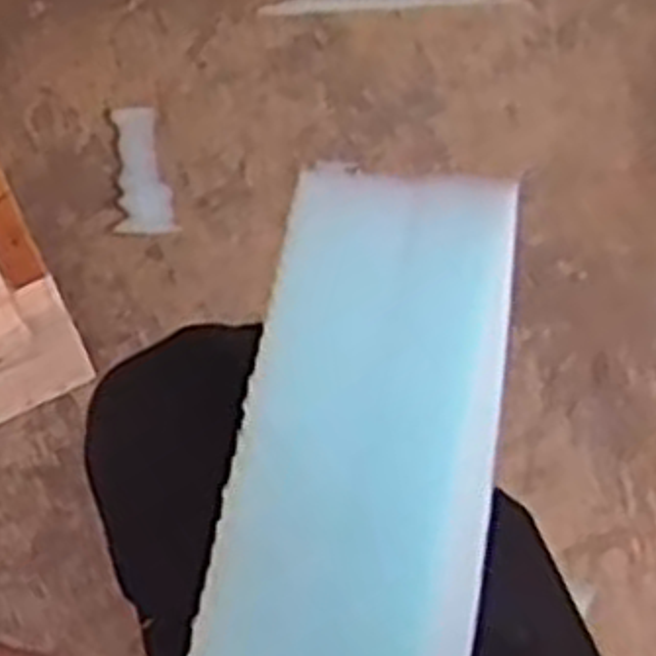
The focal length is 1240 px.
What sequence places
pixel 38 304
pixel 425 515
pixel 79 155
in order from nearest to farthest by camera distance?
pixel 425 515 < pixel 38 304 < pixel 79 155

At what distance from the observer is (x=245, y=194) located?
2.857 feet

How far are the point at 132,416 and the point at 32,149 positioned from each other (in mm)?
318

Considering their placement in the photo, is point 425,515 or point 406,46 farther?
point 406,46

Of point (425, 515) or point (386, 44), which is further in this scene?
point (386, 44)

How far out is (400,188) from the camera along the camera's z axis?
1.726 ft

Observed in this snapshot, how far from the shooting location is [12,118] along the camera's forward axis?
875 millimetres

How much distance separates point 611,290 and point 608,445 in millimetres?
111

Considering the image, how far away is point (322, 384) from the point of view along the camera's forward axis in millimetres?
508

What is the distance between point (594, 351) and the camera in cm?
85.4

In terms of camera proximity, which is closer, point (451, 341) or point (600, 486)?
point (451, 341)

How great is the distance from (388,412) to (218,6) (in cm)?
51.1

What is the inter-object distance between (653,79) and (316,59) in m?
0.243

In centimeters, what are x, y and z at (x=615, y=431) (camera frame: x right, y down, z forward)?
(19.0, 7.0, 83.9)

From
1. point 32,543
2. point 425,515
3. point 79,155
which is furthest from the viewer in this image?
point 79,155

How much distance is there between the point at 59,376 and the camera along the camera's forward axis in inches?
31.50

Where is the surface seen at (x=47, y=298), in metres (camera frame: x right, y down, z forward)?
(-0.155, -0.017, 0.678)

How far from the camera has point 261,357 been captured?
51.6 cm

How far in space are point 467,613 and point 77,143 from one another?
505 millimetres

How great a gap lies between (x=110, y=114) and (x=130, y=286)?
5.12 inches

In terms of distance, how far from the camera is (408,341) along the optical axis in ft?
1.663

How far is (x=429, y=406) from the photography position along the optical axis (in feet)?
1.643

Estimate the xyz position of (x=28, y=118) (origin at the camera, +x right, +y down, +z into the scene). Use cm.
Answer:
(-21.3, -14.9, 87.6)
